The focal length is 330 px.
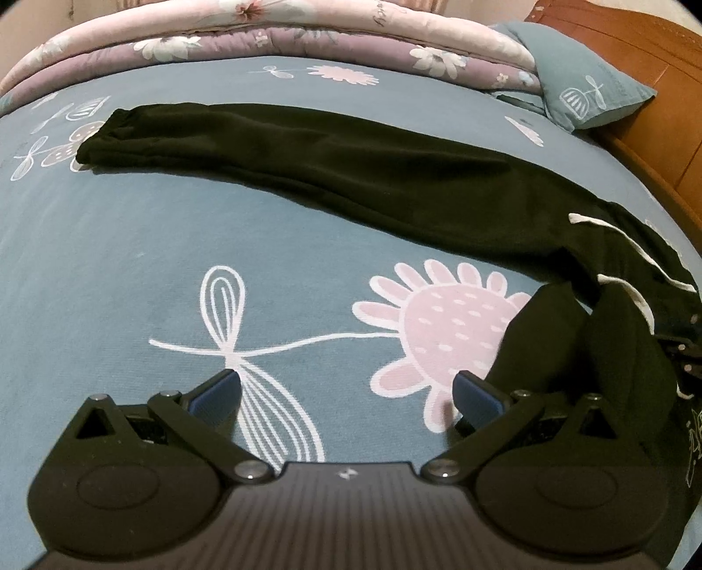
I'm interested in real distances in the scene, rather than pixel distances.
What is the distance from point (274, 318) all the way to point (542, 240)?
0.725 feet

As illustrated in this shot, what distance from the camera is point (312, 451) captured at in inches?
5.37

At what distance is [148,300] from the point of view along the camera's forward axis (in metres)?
0.169

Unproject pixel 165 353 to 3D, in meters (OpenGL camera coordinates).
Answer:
(-0.095, -0.030, -0.152)

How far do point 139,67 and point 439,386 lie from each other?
0.949m

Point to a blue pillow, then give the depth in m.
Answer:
[583,88], 0.611 m

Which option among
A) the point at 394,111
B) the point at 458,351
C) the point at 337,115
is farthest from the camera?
the point at 394,111

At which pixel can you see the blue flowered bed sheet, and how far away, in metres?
[131, 262], 0.184 metres

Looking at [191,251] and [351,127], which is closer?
[191,251]

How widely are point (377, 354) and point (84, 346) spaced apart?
17.0 centimetres

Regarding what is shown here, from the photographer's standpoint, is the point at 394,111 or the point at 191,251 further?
the point at 394,111

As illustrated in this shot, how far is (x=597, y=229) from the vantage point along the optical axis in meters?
0.297

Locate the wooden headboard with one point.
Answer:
(658, 109)

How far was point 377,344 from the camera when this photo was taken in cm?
17.8

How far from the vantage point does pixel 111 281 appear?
0.171 meters

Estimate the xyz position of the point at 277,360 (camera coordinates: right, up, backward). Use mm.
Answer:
(-35, -33, -162)

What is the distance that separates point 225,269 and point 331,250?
2.80 inches

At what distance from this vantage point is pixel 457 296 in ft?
0.700

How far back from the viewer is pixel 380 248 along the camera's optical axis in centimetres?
23.0

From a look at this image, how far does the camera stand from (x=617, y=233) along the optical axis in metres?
0.300
